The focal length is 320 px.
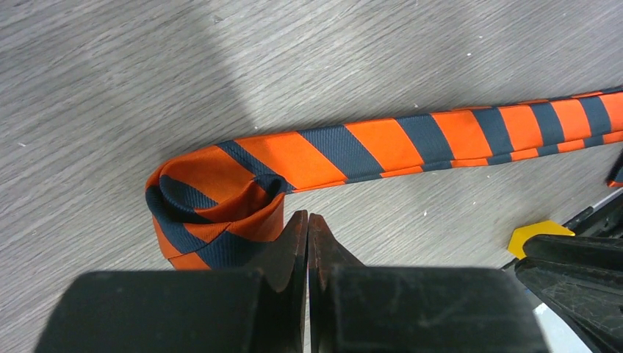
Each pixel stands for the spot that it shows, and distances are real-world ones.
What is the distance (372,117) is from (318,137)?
4.0cm

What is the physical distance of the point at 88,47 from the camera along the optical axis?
12.3cm

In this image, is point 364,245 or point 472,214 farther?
point 472,214

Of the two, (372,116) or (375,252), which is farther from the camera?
(375,252)

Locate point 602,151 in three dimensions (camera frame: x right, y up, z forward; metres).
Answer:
(0.274, 0.024, 0.296)

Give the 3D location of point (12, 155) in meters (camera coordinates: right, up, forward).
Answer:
(-0.123, 0.009, 0.129)

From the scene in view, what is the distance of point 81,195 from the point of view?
0.476ft

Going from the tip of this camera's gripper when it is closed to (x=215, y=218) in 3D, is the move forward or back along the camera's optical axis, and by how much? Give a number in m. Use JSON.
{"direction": "back", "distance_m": 0.028}

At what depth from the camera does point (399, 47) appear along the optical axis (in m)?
0.17

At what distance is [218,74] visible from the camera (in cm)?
14.5

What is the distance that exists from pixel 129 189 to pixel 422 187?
0.600ft

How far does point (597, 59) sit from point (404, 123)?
7.18 inches

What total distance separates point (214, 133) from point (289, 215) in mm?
67

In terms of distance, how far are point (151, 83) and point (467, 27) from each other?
17.4 cm

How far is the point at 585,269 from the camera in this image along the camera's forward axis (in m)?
0.13

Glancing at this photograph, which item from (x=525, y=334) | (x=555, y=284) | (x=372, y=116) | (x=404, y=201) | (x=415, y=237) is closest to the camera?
(x=525, y=334)

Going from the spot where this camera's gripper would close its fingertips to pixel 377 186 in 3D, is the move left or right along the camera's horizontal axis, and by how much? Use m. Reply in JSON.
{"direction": "right", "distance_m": 0.046}

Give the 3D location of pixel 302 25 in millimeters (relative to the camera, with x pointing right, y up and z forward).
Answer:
(-4, 72, 150)

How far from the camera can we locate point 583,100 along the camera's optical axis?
240mm

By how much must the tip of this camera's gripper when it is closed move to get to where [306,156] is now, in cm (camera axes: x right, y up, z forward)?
(0.1, 2.9, 1.8)

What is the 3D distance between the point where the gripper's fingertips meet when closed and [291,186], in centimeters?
2.9

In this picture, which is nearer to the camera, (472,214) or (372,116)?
(372,116)

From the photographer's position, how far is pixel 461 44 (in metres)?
0.19

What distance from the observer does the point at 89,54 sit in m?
0.12

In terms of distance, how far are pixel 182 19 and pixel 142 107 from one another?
4.2cm

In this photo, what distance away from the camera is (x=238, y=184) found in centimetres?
16.1

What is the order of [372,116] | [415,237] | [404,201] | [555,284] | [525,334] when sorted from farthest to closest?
1. [415,237]
2. [404,201]
3. [372,116]
4. [555,284]
5. [525,334]
